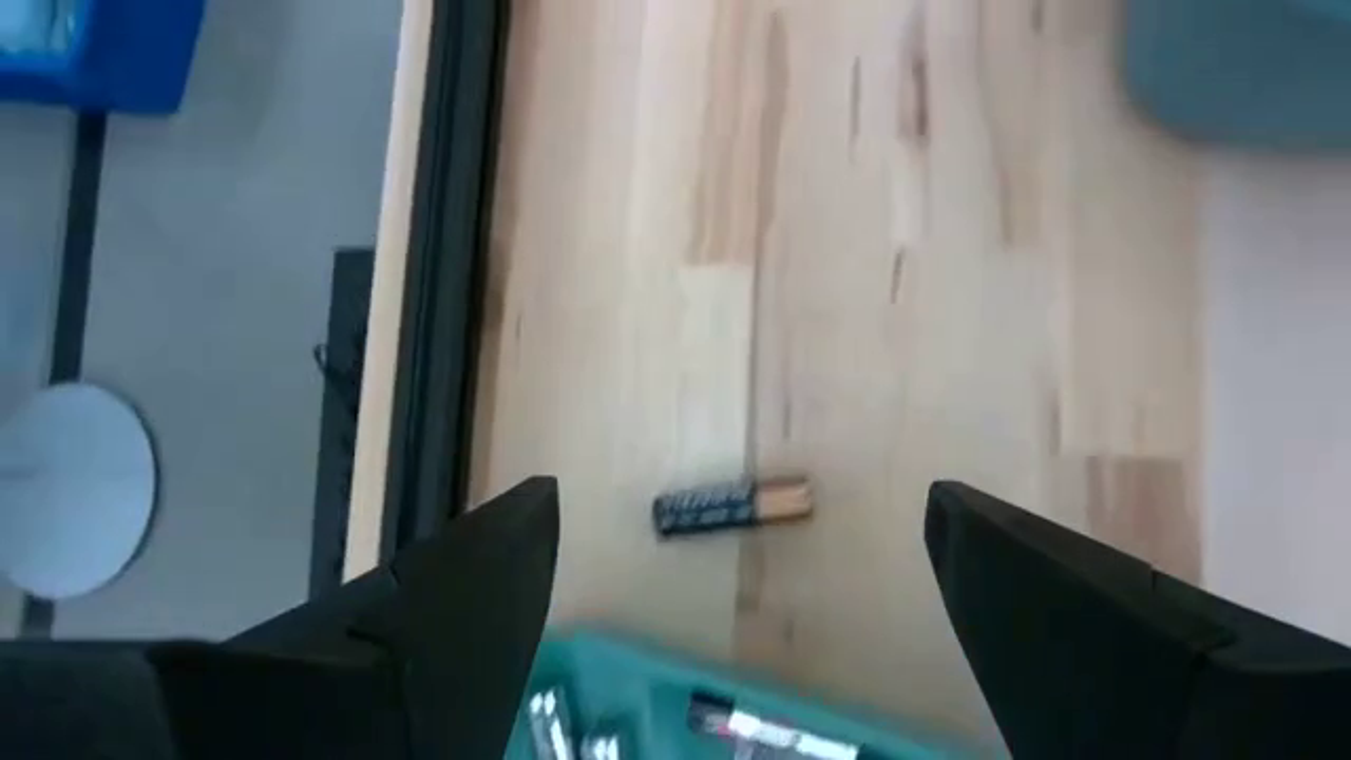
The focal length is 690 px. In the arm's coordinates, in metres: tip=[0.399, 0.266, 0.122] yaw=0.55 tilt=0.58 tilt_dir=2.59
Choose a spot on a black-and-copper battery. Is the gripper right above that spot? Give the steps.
Black-and-copper battery: pixel (748, 503)
Going straight down, the gripper lands at: (816, 504)
Offset right in the image: about -0.020 m
Offset up in the image: about 0.000 m
Image right, in the arm's axes = (cos(yaw), sin(yaw)) = (cos(0.55), sin(0.55)) = (0.853, 0.523)
Image up, in the arm's axes = (-sin(yaw), cos(yaw)) = (-0.523, 0.853)
Move = offset right * image right + offset up * image up = -0.020 * (0.853, 0.523) + 0.000 * (-0.523, 0.853) = (-0.017, -0.010) m
Target = tip + move = (0.399, 0.266) + (-0.017, -0.010) = (0.382, 0.256) m
Length of the move = sqrt((-0.017)^2 + (-0.010)^2) = 0.01972 m
Lined up (within 0.02 m)? 0.01972 < 0.02, so yes
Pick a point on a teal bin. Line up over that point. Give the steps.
Teal bin: pixel (630, 687)
Going straight down, the gripper lands at: (816, 504)
Offset right in the image: about -0.058 m
Offset up in the image: about -0.056 m
Image right, in the arm's axes = (cos(yaw), sin(yaw)) = (cos(0.55), sin(0.55)) = (0.853, 0.523)
Image up, in the arm's axes = (-sin(yaw), cos(yaw)) = (-0.523, 0.853)
Move = offset right * image right + offset up * image up = -0.058 * (0.853, 0.523) + (-0.056) * (-0.523, 0.853) = (-0.020, -0.078) m
Target = tip + move = (0.399, 0.266) + (-0.020, -0.078) = (0.379, 0.188) m
Length of the move = sqrt((-0.020)^2 + (-0.078)^2) = 0.081 m
Already lined up (within 0.02 m)? 0.081 >= 0.02, so no
